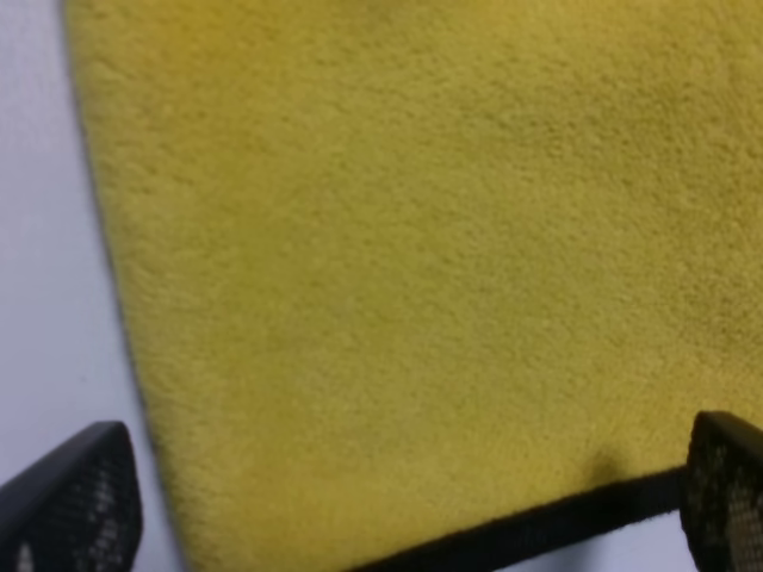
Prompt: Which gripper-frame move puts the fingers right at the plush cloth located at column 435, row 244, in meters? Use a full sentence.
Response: The end effector reaches the plush cloth located at column 435, row 244 with its fingertips after moving 0.007 meters right, 0.032 meters up and 0.020 meters forward.

